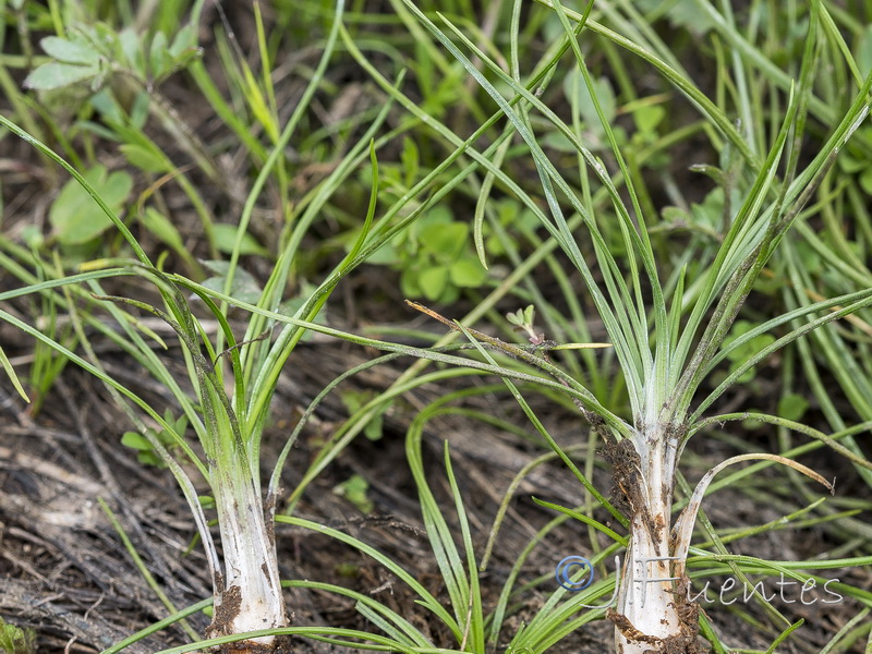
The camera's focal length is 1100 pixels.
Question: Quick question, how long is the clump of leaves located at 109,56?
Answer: Approx. 4.2 cm

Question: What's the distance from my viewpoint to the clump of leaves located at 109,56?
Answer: Approx. 27.2 cm

